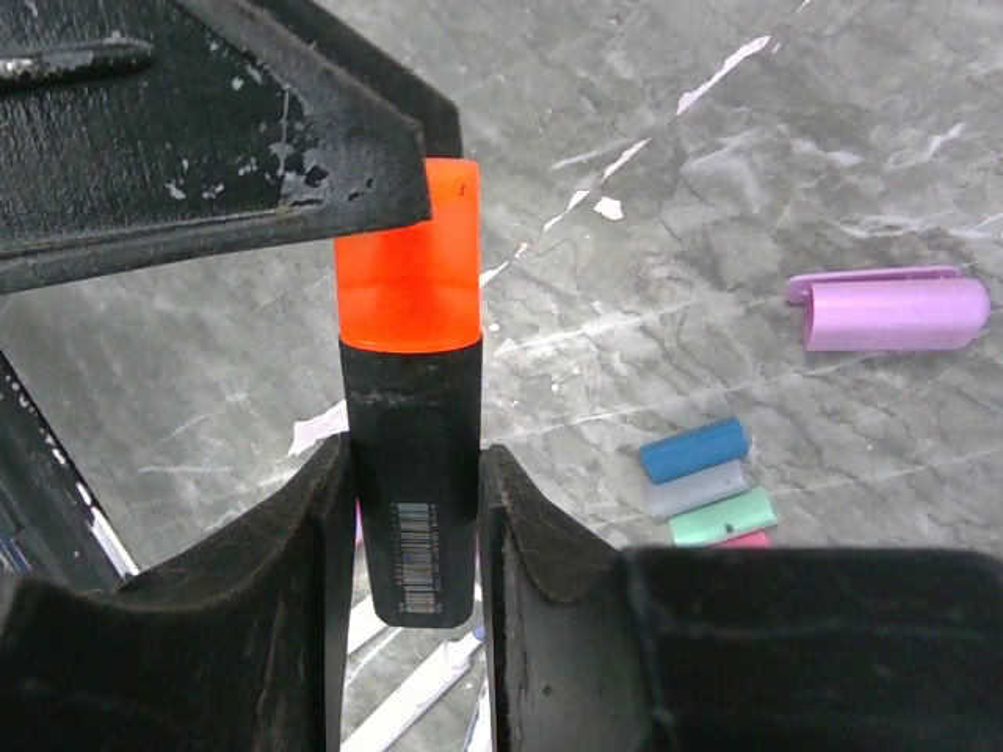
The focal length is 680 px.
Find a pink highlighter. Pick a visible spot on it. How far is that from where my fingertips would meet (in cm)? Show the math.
Where the fingertips would meet: at (424, 458), depth ≈ 14.9 cm
Pink highlighter: at (911, 309), depth ≈ 17.1 cm
Ahead = object depth − fingertip depth = 17.1 − 14.9 = 2.2 cm
Right of the fingertips ≈ 12.3 cm
Down from the fingertips ≈ -3.5 cm
Straight-line distance = √(ahead² + right² + down²) = √(2.2² + 12.3² + (-3.5)²) = 13.0 cm
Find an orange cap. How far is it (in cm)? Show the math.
Position in the image: (408, 270)
Edge pixels: (336, 257), (478, 255)
Span in the image = √((478 − 336)² + (257 − 255)²) = 142 px
True span ≈ 2.5 cm
Distance = focal length × true span / span in the image = 680 × 2.5 / 142 = 12.0 cm
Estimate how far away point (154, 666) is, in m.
0.05
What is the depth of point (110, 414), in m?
0.30
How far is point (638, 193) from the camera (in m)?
0.21
